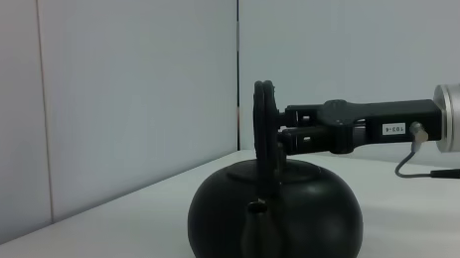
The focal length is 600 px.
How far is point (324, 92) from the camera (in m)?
0.890
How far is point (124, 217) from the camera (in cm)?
65.6
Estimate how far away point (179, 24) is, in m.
0.802
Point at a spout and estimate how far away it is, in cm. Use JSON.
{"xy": [259, 237], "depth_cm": 41.1}
